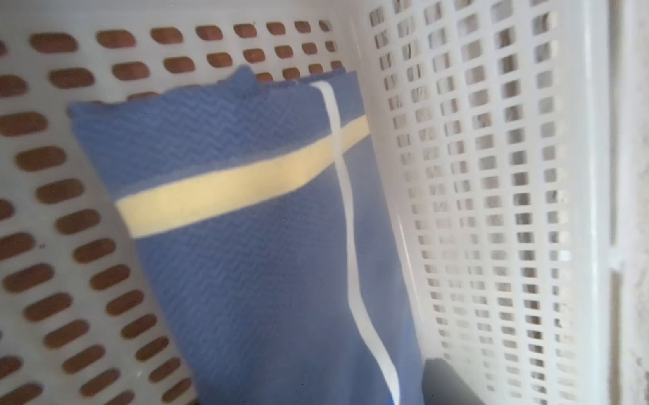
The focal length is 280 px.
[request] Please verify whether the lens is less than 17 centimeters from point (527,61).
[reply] Yes.
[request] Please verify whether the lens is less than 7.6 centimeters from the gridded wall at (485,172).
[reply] No.
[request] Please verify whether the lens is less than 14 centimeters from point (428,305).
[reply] No.
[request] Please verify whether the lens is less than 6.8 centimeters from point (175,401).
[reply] No.
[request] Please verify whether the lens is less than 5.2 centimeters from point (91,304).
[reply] No.
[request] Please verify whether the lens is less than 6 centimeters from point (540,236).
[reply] No.
